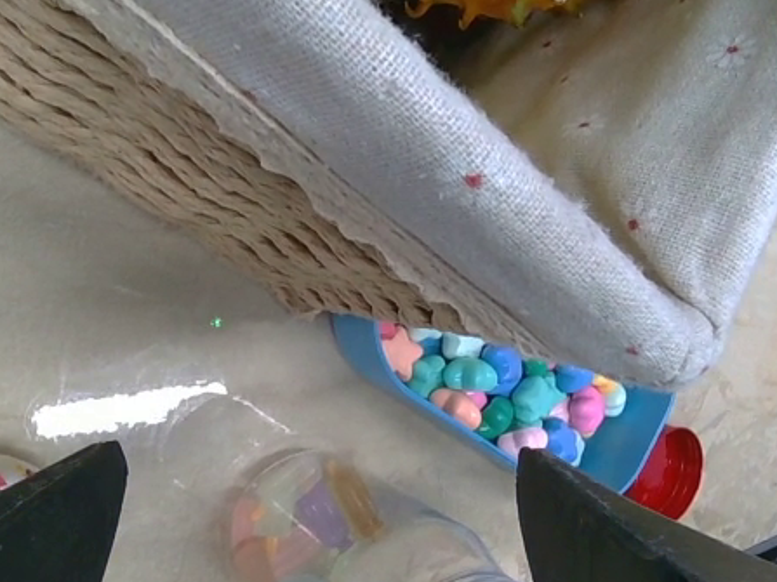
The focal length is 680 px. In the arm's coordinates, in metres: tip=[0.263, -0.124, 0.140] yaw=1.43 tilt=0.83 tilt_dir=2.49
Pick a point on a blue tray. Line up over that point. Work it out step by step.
Blue tray: pixel (619, 447)
Spot straight below the gripper: (170, 369)
Gap right in the image ≈ 0.227 m
Gap up in the image ≈ -0.055 m
Image right, in the arm's axes = (cos(yaw), sin(yaw)) = (cos(1.43), sin(1.43)) = (0.140, 0.990)
Image up, in the arm's axes = (-sin(yaw), cos(yaw)) = (-0.990, 0.140)
Move = gap right × image right + gap up × image up = 0.227 × (0.140, 0.990) + (-0.055) × (-0.990, 0.140) = (0.086, 0.217) m
New position = tip + move = (0.263, -0.124) + (0.086, 0.217) = (0.349, 0.093) m
Distance to move = √(0.086² + 0.217²) = 0.233 m
Lined up to begin with (within 0.02 m)? 0.233 ≥ 0.02, so no
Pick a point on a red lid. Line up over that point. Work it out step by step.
Red lid: pixel (666, 487)
Spot straight below the gripper: (170, 369)
Gap right in the image ≈ 0.309 m
Gap up in the image ≈ -0.100 m
Image right, in the arm's axes = (cos(yaw), sin(yaw)) = (cos(1.43), sin(1.43)) = (0.140, 0.990)
Image up, in the arm's axes = (-sin(yaw), cos(yaw)) = (-0.990, 0.140)
Move = gap right × image right + gap up × image up = 0.309 × (0.140, 0.990) + (-0.100) × (-0.990, 0.140) = (0.142, 0.292) m
New position = tip + move = (0.263, -0.124) + (0.142, 0.292) = (0.405, 0.168) m
Distance to move = √(0.142² + 0.292²) = 0.325 m
Lined up to begin with (within 0.02 m)? 0.325 ≥ 0.02, so no
